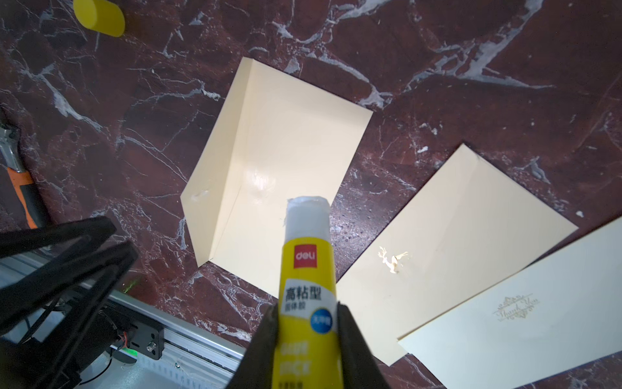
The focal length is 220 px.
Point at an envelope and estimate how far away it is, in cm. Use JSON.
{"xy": [474, 227], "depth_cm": 18.7}
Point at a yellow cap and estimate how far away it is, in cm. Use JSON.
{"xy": [98, 14], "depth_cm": 18.5}
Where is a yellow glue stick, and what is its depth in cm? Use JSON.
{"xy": [307, 353], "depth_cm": 7.0}
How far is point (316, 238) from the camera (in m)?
0.098
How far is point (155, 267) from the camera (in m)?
0.303
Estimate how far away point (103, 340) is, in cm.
32.5
